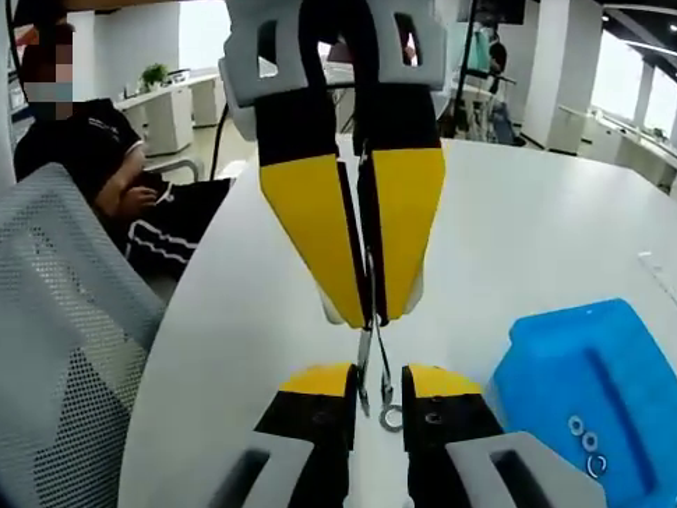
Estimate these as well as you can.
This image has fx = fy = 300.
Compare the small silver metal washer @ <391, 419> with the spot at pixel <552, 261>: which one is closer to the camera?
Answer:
the small silver metal washer @ <391, 419>
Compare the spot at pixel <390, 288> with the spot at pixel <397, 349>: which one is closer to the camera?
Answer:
the spot at pixel <390, 288>
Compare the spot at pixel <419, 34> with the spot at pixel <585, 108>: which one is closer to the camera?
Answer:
the spot at pixel <419, 34>
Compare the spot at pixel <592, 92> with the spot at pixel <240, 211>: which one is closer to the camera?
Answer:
the spot at pixel <240, 211>
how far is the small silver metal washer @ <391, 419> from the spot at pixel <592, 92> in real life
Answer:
4800 mm
